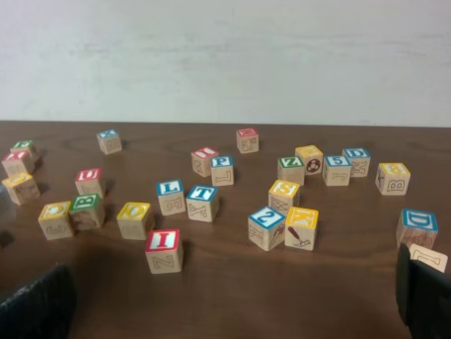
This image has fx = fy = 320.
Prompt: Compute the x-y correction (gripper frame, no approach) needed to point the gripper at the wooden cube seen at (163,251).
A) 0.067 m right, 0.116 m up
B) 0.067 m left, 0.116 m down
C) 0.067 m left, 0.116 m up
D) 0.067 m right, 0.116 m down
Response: B) 0.067 m left, 0.116 m down

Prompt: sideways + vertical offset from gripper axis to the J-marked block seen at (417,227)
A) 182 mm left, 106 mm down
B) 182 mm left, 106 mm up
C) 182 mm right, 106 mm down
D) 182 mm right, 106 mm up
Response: C) 182 mm right, 106 mm down

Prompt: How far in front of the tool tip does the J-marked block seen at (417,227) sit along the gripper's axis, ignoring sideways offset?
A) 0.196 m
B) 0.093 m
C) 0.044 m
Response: A) 0.196 m

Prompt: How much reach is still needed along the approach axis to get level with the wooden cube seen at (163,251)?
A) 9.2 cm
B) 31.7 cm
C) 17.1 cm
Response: C) 17.1 cm

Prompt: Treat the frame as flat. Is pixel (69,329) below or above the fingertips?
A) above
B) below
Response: B) below

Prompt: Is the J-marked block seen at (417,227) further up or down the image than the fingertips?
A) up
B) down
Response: A) up

